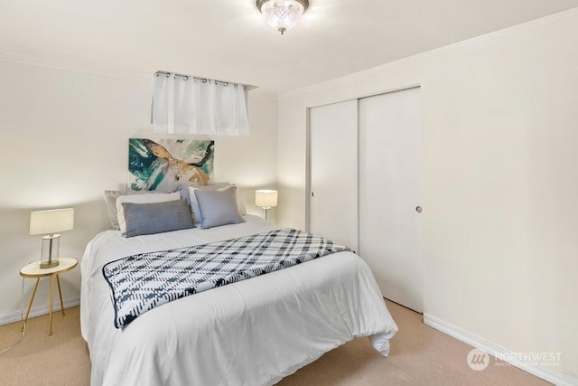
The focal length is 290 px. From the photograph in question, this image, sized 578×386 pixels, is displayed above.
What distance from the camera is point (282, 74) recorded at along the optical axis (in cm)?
306

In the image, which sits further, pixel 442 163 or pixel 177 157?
pixel 177 157

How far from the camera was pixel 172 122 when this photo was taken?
123 inches

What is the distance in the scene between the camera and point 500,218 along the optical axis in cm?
208

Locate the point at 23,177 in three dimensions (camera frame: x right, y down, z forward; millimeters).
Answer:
(-2329, -134, 2562)

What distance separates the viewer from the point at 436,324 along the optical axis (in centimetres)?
247

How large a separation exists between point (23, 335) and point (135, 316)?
1.85 metres

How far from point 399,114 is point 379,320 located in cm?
187

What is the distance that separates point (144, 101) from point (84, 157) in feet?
2.69

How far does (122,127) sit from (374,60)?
2554 mm

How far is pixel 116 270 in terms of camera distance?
1.77 m

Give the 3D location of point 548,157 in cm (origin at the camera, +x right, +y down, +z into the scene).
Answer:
(165, -22, 186)

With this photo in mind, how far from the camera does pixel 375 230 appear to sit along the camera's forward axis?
309 cm

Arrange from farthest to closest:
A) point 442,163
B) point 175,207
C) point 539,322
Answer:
point 175,207 > point 442,163 > point 539,322

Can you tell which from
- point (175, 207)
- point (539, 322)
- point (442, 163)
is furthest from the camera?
point (175, 207)

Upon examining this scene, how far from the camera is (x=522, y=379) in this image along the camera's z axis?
1889 millimetres

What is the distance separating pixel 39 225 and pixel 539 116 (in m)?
3.71

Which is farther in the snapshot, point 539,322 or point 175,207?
point 175,207

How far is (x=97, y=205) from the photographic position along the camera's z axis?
9.52 ft

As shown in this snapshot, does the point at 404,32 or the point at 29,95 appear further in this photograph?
the point at 29,95

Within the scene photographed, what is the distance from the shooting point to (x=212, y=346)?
1388mm

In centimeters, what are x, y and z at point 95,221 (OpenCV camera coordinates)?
(-191, 29, 289)

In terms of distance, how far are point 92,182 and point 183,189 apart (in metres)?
0.84
